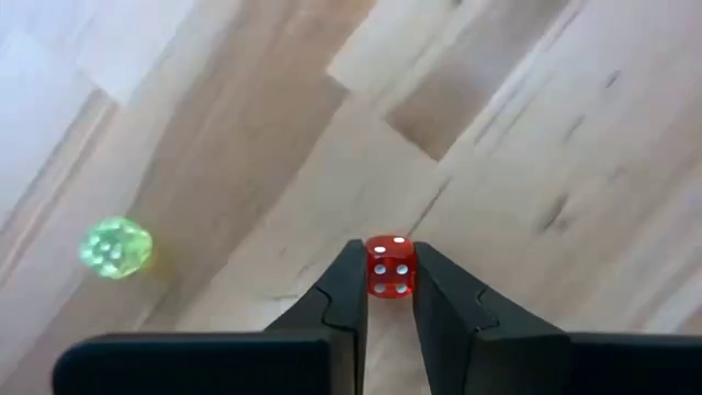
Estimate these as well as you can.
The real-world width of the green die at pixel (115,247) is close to 21 mm.
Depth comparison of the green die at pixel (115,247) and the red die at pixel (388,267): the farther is the green die.
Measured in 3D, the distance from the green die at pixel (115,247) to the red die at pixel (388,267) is 89 mm.
